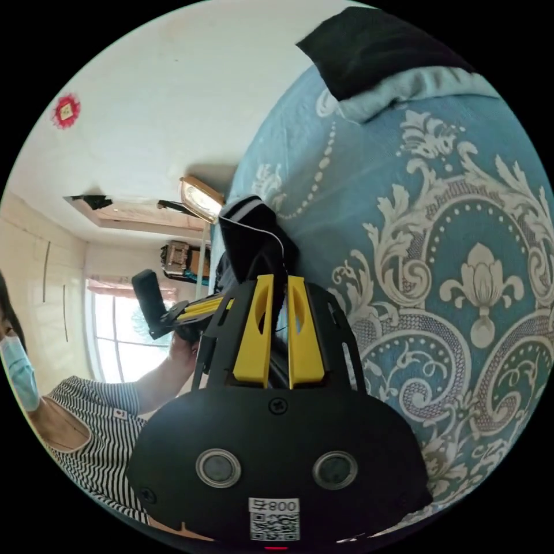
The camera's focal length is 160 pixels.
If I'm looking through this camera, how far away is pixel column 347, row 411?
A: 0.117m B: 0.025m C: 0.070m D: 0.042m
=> D
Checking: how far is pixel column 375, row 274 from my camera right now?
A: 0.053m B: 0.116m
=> B
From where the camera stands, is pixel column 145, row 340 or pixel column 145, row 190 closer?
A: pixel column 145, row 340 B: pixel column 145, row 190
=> B
